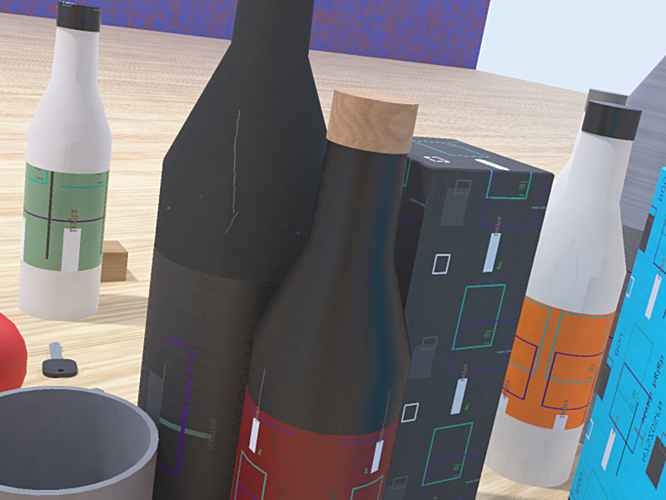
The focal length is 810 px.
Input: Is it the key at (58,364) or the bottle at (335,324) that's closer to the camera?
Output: the bottle
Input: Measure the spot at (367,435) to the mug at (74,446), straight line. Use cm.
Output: 15.1 cm
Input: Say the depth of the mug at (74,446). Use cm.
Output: 36.6 cm
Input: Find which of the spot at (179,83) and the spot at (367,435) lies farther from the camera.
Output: the spot at (179,83)
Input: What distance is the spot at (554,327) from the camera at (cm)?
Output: 46.8 cm
